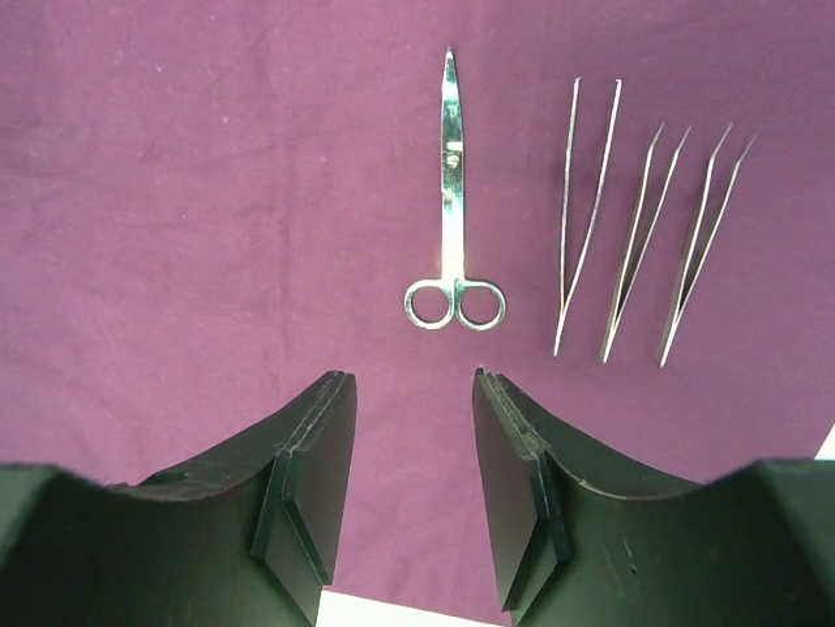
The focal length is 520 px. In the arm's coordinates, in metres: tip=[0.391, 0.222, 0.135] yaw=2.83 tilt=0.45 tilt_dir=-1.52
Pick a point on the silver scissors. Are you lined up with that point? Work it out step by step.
Silver scissors: pixel (453, 284)
Going straight down, the gripper lands at: (449, 245)
Gap right in the image ≈ 0.003 m
Gap up in the image ≈ -0.020 m
Image right, in the arm's axes = (cos(yaw), sin(yaw)) = (cos(2.83), sin(2.83)) = (-0.952, 0.307)
Image up, in the arm's axes = (-sin(yaw), cos(yaw)) = (-0.307, -0.952)
Move = gap right × image right + gap up × image up = 0.003 × (-0.952, 0.307) + (-0.020) × (-0.307, -0.952) = (0.003, 0.020) m
New position = tip + move = (0.391, 0.222) + (0.003, 0.020) = (0.394, 0.242) m
Length of the move = √(0.003² + 0.020²) = 0.02022 m
Lined up (within 0.02 m)? 0.02022 ≥ 0.02, so no
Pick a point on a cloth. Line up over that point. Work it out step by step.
Cloth: pixel (222, 195)
Going straight down, the gripper lands at: (449, 245)
Gap right in the image ≈ -0.118 m
Gap up in the image ≈ 0.022 m
Image right, in the arm's axes = (cos(yaw), sin(yaw)) = (cos(2.83), sin(2.83)) = (-0.952, 0.307)
Image up, in the arm's axes = (-sin(yaw), cos(yaw)) = (-0.307, -0.952)
Move = gap right × image right + gap up × image up = -0.118 × (-0.952, 0.307) + 0.022 × (-0.307, -0.952) = (0.106, -0.057) m
New position = tip + move = (0.391, 0.222) + (0.106, -0.057) = (0.497, 0.165) m
Length of the move = √(0.106² + (-0.057)²) = 0.120 m
Lined up already (within 0.02 m)? 0.120 ≥ 0.02, so no
